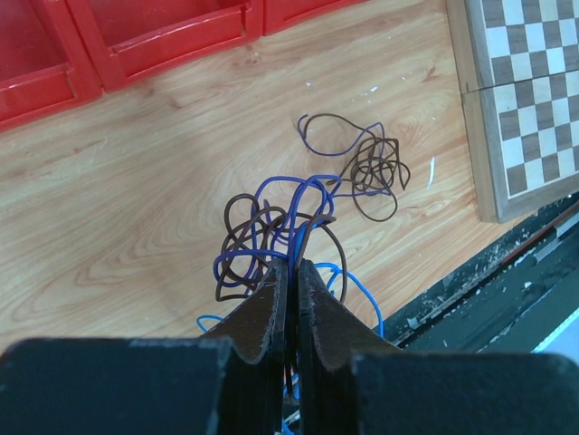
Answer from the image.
Horizontal alignment with the chessboard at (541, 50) requires moving which way, left or right?
right
how much further forward from the gripper tips to the chessboard
34.4 centimetres
